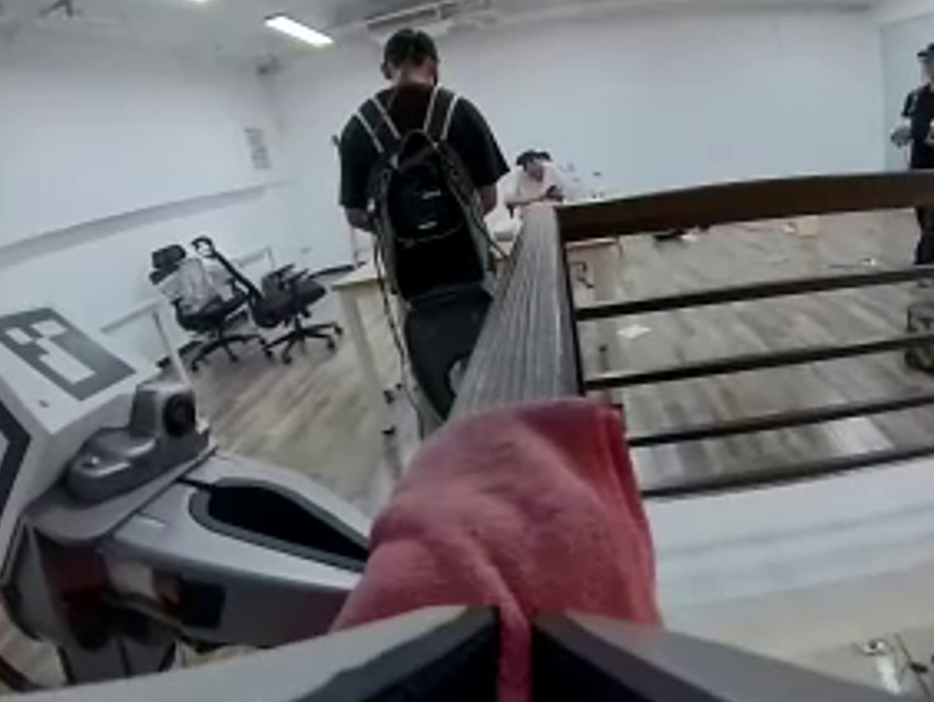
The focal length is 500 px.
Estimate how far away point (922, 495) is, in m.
1.136
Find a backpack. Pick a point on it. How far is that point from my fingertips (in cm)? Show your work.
Where the fingertips would meet: at (481, 607), depth ~ 10.7 cm
Backpack: at (422, 206), depth ~ 128.3 cm
Forward = object depth - fingertip depth = 128.3 - 10.7 = 117.6 cm
Right of the fingertips ~ -23.3 cm
Down from the fingertips ~ -48.7 cm
Straight-line distance = sqrt(forward**2 + right**2 + down**2) = sqrt(117.6**2 + (-23.3)**2 + (-48.7)**2) = 129.4 cm
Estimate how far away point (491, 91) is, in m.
5.334
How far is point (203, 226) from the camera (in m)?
4.439
